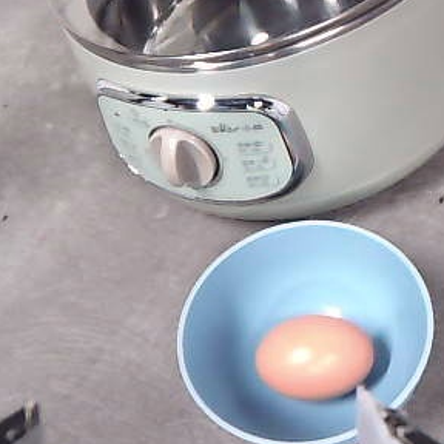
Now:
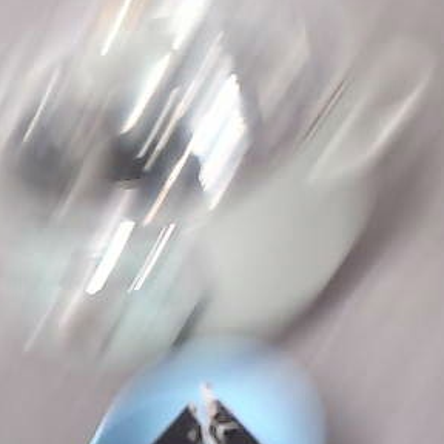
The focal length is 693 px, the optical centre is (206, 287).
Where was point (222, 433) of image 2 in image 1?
on the gripper
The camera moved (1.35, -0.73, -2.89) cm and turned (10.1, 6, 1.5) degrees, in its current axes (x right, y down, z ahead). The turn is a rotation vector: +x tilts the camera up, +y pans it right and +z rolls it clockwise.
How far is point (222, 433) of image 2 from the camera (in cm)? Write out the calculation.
In image 1: it moves with the camera, so can't triangulate
Depth ~ 11.5 cm
